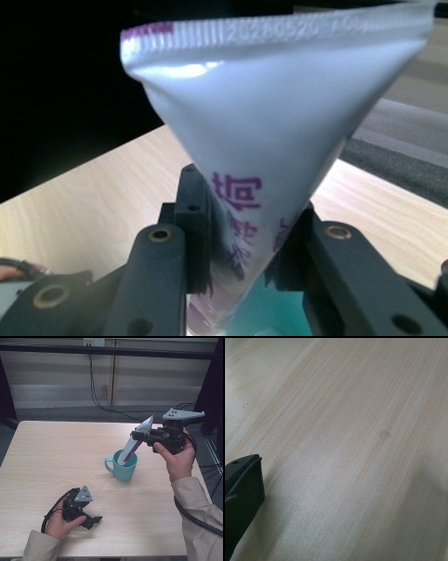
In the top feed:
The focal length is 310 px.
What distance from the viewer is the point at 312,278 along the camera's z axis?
7.8 cm

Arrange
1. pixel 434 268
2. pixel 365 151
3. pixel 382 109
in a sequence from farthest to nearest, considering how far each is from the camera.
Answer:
pixel 382 109, pixel 365 151, pixel 434 268

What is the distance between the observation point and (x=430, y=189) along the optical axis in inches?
54.09

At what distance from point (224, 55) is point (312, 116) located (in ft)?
0.06

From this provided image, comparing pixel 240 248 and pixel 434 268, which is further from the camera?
pixel 434 268

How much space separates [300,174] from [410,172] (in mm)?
1647

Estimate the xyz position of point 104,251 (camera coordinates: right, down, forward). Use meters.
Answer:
(-0.169, 0.117, 0.417)

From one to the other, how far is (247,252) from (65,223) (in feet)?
1.56

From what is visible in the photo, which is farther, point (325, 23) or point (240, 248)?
point (240, 248)

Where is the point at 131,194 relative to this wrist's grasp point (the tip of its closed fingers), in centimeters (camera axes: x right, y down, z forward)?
(-15.7, 3.7, 39.4)

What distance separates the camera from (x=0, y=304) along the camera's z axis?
8.08 inches

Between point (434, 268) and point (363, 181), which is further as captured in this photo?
point (363, 181)

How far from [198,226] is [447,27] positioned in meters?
1.56

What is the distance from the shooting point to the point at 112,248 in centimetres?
41.9

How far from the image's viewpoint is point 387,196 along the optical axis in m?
0.45

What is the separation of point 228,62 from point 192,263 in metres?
0.05

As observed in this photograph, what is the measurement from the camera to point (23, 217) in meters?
0.49

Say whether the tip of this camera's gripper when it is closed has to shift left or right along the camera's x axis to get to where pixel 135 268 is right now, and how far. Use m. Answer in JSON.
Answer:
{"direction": "left", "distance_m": 0.019}

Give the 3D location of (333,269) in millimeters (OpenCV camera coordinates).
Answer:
(22, 20, 62)

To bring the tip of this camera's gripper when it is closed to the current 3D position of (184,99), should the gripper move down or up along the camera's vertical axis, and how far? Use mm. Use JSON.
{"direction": "up", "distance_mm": 18}

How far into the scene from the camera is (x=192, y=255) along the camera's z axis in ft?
0.26

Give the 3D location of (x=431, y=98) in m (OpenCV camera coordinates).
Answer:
(0.920, -0.308, 1.401)

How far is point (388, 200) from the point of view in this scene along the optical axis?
1.441 feet

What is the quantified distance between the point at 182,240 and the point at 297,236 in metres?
0.03

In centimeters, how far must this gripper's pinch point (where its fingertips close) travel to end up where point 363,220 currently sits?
36.1

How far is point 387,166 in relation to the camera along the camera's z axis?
1.53 metres

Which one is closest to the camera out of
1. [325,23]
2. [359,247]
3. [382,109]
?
[325,23]
